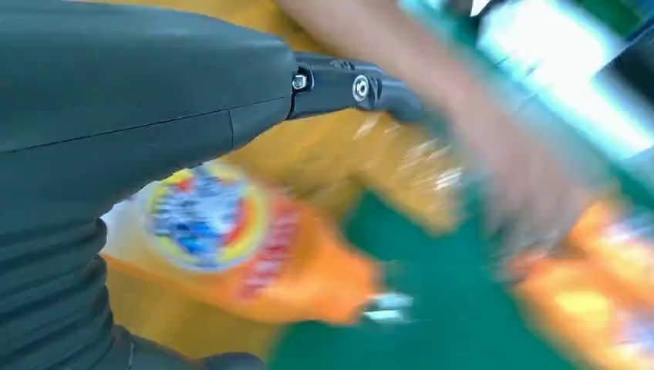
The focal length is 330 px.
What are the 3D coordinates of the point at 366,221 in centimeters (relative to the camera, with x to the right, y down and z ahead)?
(3.2, 3.2, 30.7)

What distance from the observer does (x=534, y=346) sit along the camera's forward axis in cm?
29.1

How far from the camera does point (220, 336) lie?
219 millimetres

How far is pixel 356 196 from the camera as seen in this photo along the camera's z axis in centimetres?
31.7

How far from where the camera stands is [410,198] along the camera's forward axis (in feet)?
1.08

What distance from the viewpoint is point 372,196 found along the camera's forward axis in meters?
0.32

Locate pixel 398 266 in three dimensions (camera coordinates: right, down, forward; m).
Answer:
(0.058, 0.071, 0.294)

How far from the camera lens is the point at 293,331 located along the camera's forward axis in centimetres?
23.6

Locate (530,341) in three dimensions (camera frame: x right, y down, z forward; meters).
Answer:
(0.178, 0.139, 0.293)

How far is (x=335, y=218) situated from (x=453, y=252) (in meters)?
0.12

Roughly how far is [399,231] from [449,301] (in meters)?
0.07

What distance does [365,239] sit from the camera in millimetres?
297

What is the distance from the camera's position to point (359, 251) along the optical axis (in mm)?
289

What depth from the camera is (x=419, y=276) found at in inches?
11.65
